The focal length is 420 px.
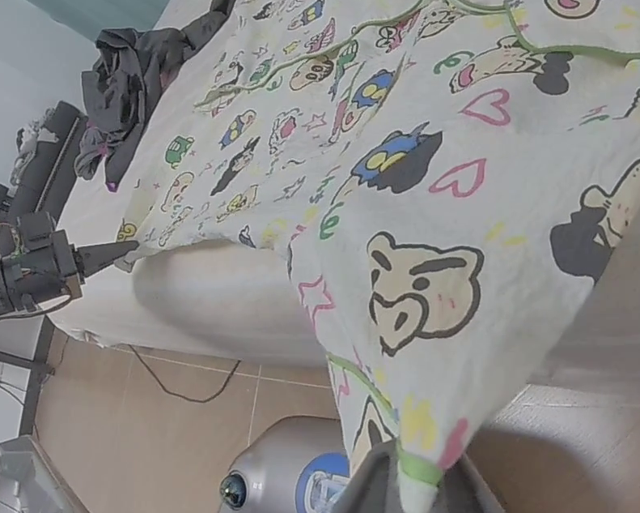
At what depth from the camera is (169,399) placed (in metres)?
1.264

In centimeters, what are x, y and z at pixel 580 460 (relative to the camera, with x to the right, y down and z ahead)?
(33.0, 27.7, 45.3)

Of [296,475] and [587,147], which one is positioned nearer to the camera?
[587,147]

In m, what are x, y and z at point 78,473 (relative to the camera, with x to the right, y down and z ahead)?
(-1.089, 0.944, 1.660)

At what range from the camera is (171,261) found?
18.13 inches

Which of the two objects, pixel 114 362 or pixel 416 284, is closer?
pixel 416 284

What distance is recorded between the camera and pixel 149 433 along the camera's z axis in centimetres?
129.6

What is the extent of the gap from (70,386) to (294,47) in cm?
225.9

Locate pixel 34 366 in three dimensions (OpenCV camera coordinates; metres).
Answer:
(-1.803, 0.689, 2.402)

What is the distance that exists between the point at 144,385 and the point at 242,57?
125.0 cm

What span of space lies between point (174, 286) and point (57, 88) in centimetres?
279.9

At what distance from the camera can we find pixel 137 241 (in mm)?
498

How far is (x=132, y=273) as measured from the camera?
0.542m

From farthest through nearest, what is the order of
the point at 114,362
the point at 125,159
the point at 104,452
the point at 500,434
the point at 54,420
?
the point at 54,420 → the point at 114,362 → the point at 104,452 → the point at 125,159 → the point at 500,434

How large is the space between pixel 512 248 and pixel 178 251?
0.411 m

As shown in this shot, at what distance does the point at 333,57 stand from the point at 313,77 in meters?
0.027

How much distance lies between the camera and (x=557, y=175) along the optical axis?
0.106m

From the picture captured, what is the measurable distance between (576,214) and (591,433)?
52.0cm

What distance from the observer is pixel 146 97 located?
30.68 inches

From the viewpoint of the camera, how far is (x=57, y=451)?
6.441 ft

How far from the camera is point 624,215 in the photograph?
9.4 centimetres

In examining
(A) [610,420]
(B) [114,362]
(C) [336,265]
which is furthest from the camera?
(B) [114,362]

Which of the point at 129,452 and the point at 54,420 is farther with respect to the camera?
the point at 54,420
